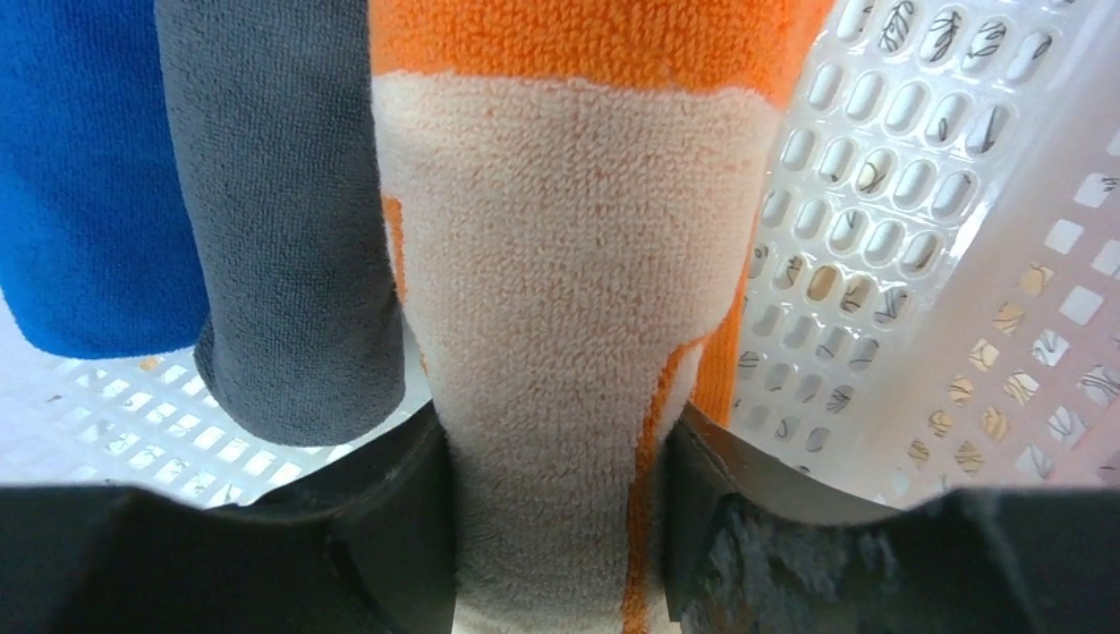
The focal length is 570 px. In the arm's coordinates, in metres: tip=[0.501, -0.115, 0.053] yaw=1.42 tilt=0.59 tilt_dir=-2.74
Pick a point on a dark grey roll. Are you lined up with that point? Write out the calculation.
Dark grey roll: pixel (285, 211)
Going straight down, the gripper lands at: (609, 327)
Gap right in the image ≈ -0.065 m
Gap up in the image ≈ 0.046 m
Image right, in the arm's axes = (cos(yaw), sin(yaw)) = (cos(1.42), sin(1.42)) = (0.150, 0.989)
Image up, in the arm's axes = (-sin(yaw), cos(yaw)) = (-0.989, 0.150)
Move = gap right * image right + gap up * image up = -0.065 * (0.150, 0.989) + 0.046 * (-0.989, 0.150) = (-0.055, -0.057) m
New position = tip + move = (0.501, -0.115) + (-0.055, -0.057) = (0.446, -0.172) m
Length of the move = sqrt((-0.055)^2 + (-0.057)^2) = 0.079 m
Lined up (within 0.02 m)? 0.079 >= 0.02, so no
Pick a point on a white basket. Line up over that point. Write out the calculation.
White basket: pixel (925, 200)
Going straight down, the gripper lands at: (609, 327)
Gap right in the image ≈ 0.082 m
Gap up in the image ≈ 0.047 m
Image right, in the arm's axes = (cos(yaw), sin(yaw)) = (cos(1.42), sin(1.42)) = (0.150, 0.989)
Image up, in the arm's axes = (-sin(yaw), cos(yaw)) = (-0.989, 0.150)
Move = gap right * image right + gap up * image up = 0.082 * (0.150, 0.989) + 0.047 * (-0.989, 0.150) = (-0.034, 0.088) m
New position = tip + move = (0.501, -0.115) + (-0.034, 0.088) = (0.467, -0.027) m
Length of the move = sqrt((-0.034)^2 + 0.088^2) = 0.094 m
Already lined up (within 0.02 m)? 0.094 >= 0.02, so no
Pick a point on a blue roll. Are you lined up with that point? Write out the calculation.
Blue roll: pixel (79, 173)
Going straight down, the gripper lands at: (609, 327)
Gap right in the image ≈ -0.133 m
Gap up in the image ≈ 0.053 m
Image right, in the arm's axes = (cos(yaw), sin(yaw)) = (cos(1.42), sin(1.42)) = (0.150, 0.989)
Image up, in the arm's axes = (-sin(yaw), cos(yaw)) = (-0.989, 0.150)
Move = gap right * image right + gap up * image up = -0.133 * (0.150, 0.989) + 0.053 * (-0.989, 0.150) = (-0.072, -0.124) m
New position = tip + move = (0.501, -0.115) + (-0.072, -0.124) = (0.429, -0.239) m
Length of the move = sqrt((-0.072)^2 + (-0.124)^2) = 0.143 m
Lined up (within 0.02 m)? 0.143 >= 0.02, so no
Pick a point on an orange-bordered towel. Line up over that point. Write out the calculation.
Orange-bordered towel: pixel (567, 251)
Going straight down, the gripper lands at: (609, 327)
Gap right in the image ≈ 0.018 m (as if seen from straight overhead; perspective puts the point's pixel left of the landing spot)
Gap up in the image ≈ 0.051 m
Image right, in the arm's axes = (cos(yaw), sin(yaw)) = (cos(1.42), sin(1.42)) = (0.150, 0.989)
Image up, in the arm's axes = (-sin(yaw), cos(yaw)) = (-0.989, 0.150)
Move = gap right * image right + gap up * image up = 0.018 * (0.150, 0.989) + 0.051 * (-0.989, 0.150) = (-0.048, 0.025) m
New position = tip + move = (0.501, -0.115) + (-0.048, 0.025) = (0.453, -0.090) m
Length of the move = sqrt((-0.048)^2 + 0.025^2) = 0.054 m
Already lined up (within 0.02 m)? 0.054 >= 0.02, so no
